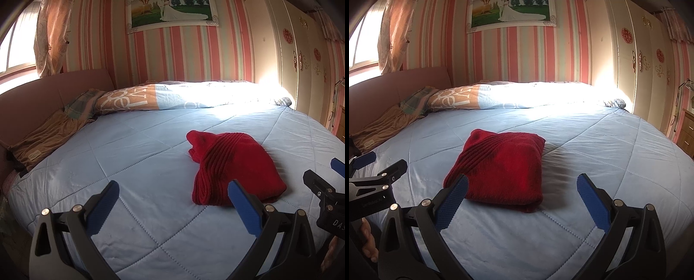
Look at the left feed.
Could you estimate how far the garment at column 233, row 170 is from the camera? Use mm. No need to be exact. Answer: 271 mm
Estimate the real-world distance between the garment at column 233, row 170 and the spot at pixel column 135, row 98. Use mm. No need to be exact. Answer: 891 mm
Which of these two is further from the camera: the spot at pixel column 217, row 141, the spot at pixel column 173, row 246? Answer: The spot at pixel column 217, row 141
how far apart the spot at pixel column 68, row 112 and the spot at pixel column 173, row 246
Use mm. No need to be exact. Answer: 1271 mm
